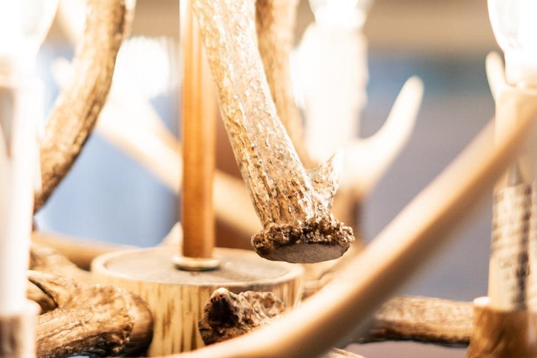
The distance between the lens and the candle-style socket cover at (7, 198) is 46.8 centimetres.
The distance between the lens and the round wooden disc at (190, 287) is 61.1 centimetres.
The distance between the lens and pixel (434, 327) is 64.3 centimetres.
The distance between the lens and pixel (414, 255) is 46.4 centimetres.
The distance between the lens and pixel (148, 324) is 61.3 centimetres.
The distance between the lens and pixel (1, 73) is 48.9 centimetres.
